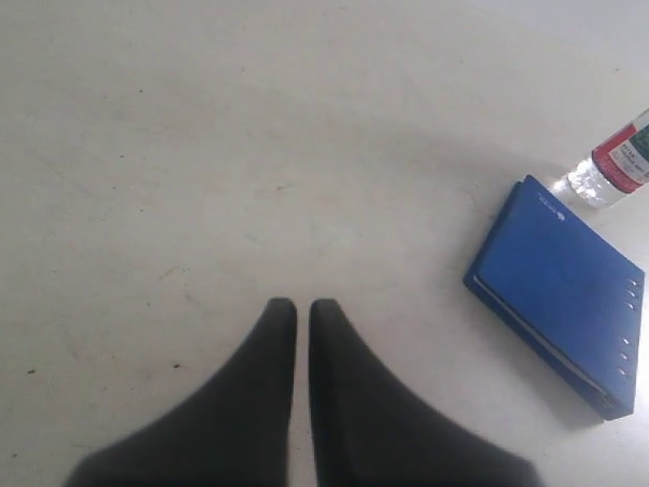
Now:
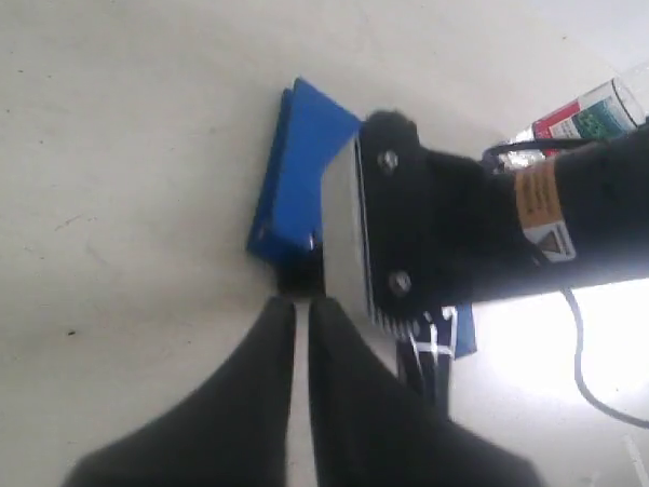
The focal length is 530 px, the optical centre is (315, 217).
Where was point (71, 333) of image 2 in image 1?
[176, 366]
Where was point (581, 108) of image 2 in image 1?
[637, 129]
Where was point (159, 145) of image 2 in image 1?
[235, 204]
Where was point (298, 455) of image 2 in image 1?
hidden
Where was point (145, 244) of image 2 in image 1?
[231, 288]
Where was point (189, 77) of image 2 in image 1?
[256, 146]
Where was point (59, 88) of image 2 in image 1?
[152, 166]
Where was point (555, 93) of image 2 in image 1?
[613, 122]
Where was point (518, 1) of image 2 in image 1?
[560, 43]
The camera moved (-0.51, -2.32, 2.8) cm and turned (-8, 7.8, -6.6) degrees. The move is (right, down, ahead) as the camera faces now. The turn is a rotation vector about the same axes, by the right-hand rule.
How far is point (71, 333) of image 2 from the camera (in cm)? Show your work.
Match in image 1: (176, 366)
Lens distortion: small
With the camera's turn undone = (176, 366) rotated by (8, -7.8, 6.6) degrees = (88, 273)
Shift in y = 273 − 333 = -60 px
Pixels from centre = 273 − 217 = 56 px
Depth = (focal length × move down − pixels from centre × move ahead) / shift = (530 × (-2.32) − 56 × 2.8) / (-60) = (-1229.6 − 156.8) / (-60) = -1386.4 / (-60) = 23.1 cm
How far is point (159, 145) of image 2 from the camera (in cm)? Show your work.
Match in image 1: (235, 204)
Lens distortion: small
With the camera's turn undone = (235, 204) rotated by (8, -7.8, 6.6) degrees = (164, 114)
Shift in y = 114 − 145 = -31 px
Pixels from centre = 114 − 217 = -103 px
Depth = (focal length × move down − pixels from centre × move ahead) / shift = (530 × (-2.32) − (-103) × 2.8) / (-31) = (-1229.6 − (-288.4)) / (-31) = -941.2 / (-31) = 30.4 cm
